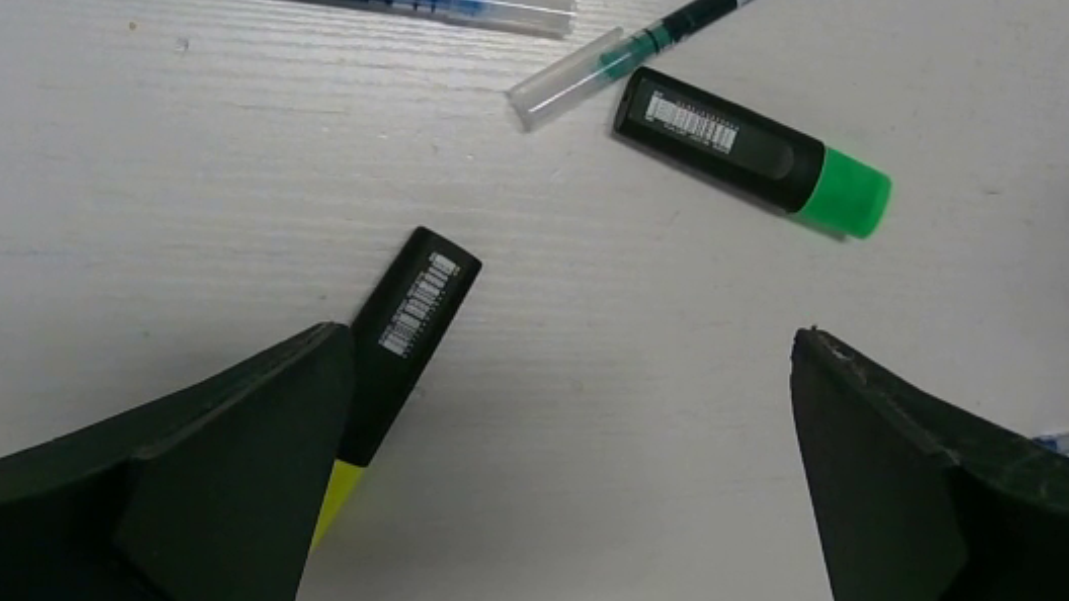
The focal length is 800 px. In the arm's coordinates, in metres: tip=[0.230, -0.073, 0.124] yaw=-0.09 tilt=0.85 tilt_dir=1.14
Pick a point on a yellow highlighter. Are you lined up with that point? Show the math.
Yellow highlighter: at (412, 320)
Spot straight below the gripper: (462, 277)
Offset right in the picture ≈ -0.016 m
Offset up in the picture ≈ -0.012 m
Picture right, in the arm's axes = (cos(yaw), sin(yaw)) = (cos(-0.09), sin(-0.09)) = (0.996, -0.090)
Picture up, in the arm's axes = (-sin(yaw), cos(yaw)) = (0.090, 0.996)
Move = offset right · picture right + offset up · picture up = -0.016 · (0.996, -0.090) + (-0.012) · (0.090, 0.996) = (-0.017, -0.011) m
Goal = tip + move = (0.230, -0.073) + (-0.017, -0.011) = (0.213, -0.084) m
Distance to move = √((-0.017)² + (-0.011)²) = 0.02025 m
Lined up (within 0.02 m)? 0.02025 ≥ 0.02, so no
